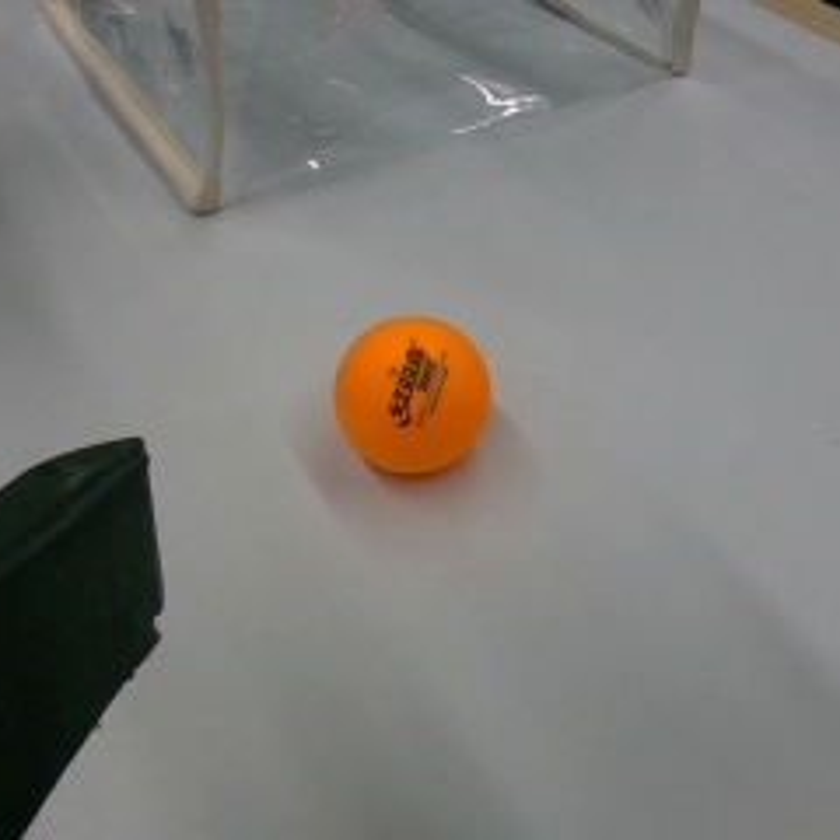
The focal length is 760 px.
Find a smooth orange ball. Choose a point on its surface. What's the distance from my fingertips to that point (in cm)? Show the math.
Where the fingertips would meet: pixel (521, 463), depth ~ 11.2 cm
Smooth orange ball: pixel (414, 386), depth ~ 17.7 cm
Forward = object depth - fingertip depth = 17.7 - 11.2 = 6.5 cm
Right of the fingertips ~ -2.0 cm
Down from the fingertips ~ -1.4 cm
Distance = sqrt(forward**2 + right**2 + down**2) = sqrt(6.5**2 + (-2.0)**2 + (-1.4)**2) = 6.9 cm
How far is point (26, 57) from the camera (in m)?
0.340
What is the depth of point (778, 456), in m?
0.215
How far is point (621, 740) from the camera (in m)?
0.162
